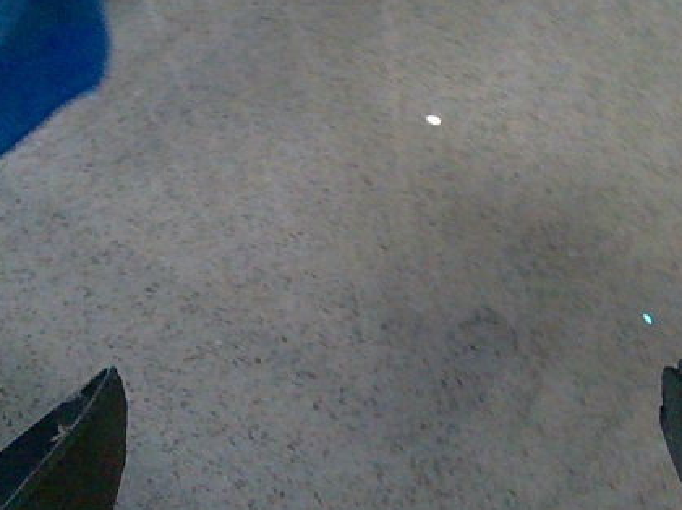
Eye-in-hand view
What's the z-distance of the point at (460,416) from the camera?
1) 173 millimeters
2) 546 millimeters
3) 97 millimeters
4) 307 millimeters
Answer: 4) 307 millimeters
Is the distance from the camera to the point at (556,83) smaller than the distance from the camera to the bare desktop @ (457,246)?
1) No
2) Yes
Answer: 1) No
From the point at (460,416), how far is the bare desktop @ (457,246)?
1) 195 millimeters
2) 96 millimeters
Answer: 2) 96 millimeters
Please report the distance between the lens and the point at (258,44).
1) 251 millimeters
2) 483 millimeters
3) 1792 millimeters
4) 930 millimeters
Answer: 2) 483 millimeters
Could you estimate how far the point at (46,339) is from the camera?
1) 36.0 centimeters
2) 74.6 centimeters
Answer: 1) 36.0 centimeters
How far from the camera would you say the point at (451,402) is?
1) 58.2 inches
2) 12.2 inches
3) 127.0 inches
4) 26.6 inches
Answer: 2) 12.2 inches
